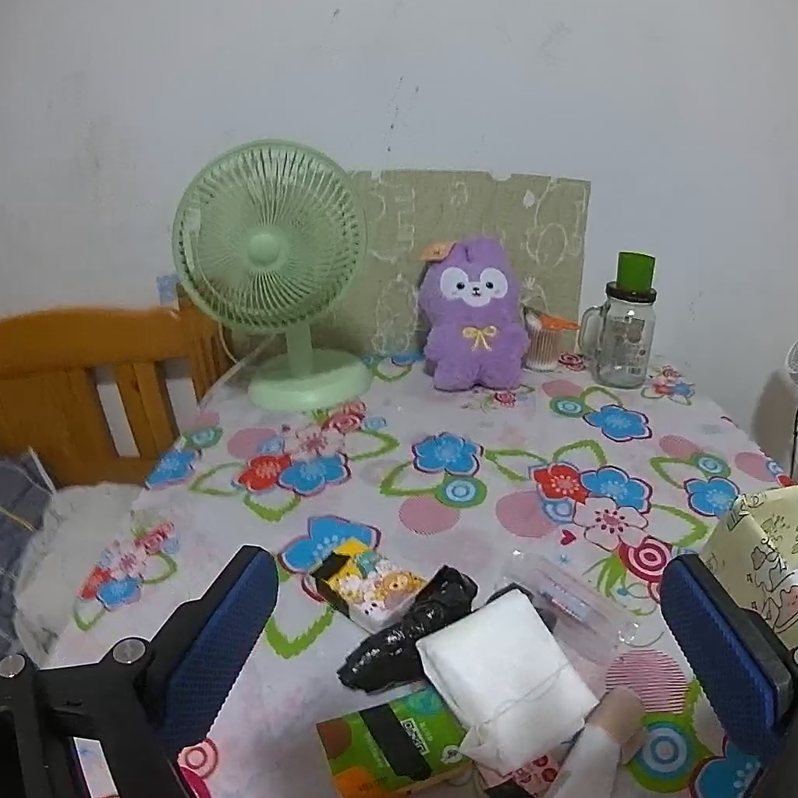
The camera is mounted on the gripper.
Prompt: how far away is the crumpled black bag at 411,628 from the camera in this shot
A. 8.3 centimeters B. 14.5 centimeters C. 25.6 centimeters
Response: C

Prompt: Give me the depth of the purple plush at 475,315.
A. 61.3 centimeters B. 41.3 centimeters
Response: A

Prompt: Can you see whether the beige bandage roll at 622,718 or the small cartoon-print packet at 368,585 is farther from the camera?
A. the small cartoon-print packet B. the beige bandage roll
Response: A

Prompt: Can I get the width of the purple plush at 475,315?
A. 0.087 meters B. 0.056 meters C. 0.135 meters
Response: C

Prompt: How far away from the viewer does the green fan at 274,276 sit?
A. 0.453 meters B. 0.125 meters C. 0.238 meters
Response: A

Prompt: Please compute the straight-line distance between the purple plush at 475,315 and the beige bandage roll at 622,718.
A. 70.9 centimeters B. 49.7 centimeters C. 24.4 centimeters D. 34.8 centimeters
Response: B

